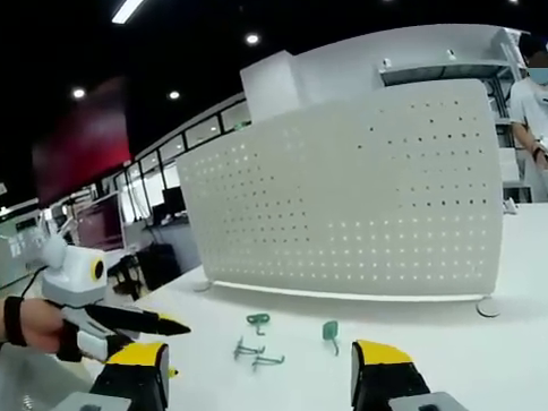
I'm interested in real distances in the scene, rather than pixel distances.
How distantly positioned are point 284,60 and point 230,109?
1.599 m

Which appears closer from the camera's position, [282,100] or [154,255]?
[154,255]

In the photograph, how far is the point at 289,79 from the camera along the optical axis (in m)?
2.581

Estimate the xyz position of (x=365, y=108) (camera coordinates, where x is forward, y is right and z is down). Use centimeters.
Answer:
(34.9, 14.9, -16.2)

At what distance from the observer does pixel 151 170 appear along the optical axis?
526.8cm

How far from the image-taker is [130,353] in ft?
0.244

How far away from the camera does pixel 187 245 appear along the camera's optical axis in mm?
2371

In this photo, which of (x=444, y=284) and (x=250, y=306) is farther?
(x=250, y=306)

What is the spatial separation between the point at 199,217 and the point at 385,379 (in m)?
0.603

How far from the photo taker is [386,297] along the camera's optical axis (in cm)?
40.0

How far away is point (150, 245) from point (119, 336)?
2.876 meters

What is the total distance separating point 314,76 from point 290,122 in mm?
2757

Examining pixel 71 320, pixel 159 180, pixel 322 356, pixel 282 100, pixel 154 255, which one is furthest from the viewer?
pixel 159 180

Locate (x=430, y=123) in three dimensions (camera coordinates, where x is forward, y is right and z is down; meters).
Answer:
(0.299, 0.243, -0.133)

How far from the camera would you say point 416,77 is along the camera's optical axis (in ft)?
6.096

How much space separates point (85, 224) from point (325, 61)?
297.0 cm

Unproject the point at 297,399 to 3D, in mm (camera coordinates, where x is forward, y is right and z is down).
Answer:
(221, 33, 234)

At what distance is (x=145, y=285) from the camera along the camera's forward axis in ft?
9.316

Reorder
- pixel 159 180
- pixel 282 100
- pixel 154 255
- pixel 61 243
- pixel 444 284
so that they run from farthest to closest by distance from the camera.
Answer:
pixel 159 180 > pixel 282 100 > pixel 154 255 > pixel 444 284 > pixel 61 243

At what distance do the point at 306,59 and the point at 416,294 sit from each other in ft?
10.239

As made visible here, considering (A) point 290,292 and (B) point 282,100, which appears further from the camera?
(B) point 282,100

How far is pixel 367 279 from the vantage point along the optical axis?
0.409 m

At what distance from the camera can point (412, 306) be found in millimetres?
349
